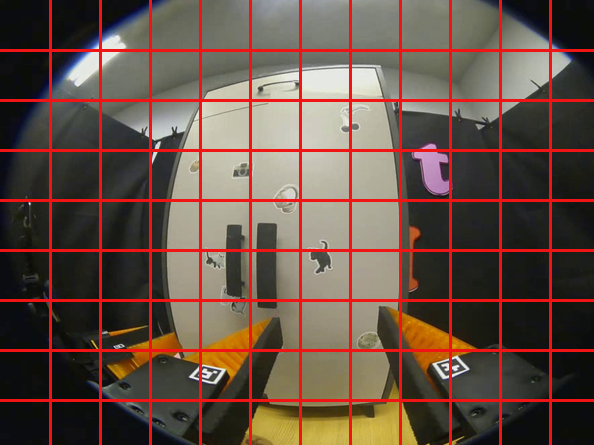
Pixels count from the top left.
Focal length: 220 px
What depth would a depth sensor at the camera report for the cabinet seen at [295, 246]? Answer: 37.0 cm.
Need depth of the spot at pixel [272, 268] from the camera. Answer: 34.6 cm.
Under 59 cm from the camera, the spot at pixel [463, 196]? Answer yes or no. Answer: No.
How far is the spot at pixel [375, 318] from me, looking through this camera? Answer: 31.4 cm.
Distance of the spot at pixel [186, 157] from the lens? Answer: 47.9 cm.
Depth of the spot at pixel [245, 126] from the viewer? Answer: 45.3 cm.
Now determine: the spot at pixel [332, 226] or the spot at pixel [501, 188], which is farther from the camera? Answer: The spot at pixel [501, 188].
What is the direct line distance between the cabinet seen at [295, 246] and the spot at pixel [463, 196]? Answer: 84.9 cm.
